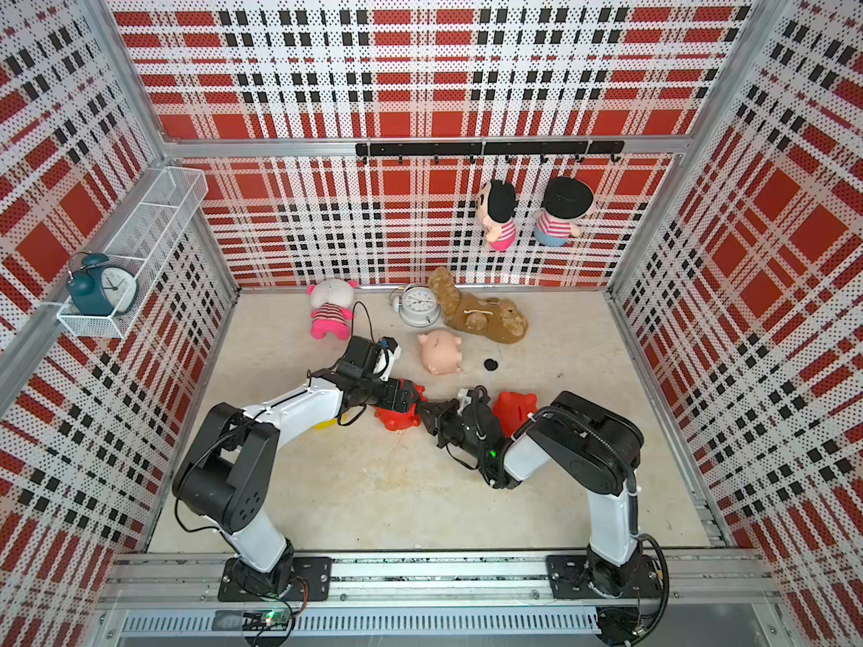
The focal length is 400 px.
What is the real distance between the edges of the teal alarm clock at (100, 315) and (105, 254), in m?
0.104
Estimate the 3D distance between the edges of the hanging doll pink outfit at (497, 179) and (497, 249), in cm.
16.6
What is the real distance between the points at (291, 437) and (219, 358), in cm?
63.3
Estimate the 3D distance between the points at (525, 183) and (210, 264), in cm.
88.6
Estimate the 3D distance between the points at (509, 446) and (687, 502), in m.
0.459
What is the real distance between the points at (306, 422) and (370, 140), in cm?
64.3
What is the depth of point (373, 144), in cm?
89.6
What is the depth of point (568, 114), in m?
0.879
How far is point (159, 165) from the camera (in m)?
0.901
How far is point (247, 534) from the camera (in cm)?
54.5
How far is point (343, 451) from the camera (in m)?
0.916
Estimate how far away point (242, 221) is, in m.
1.092
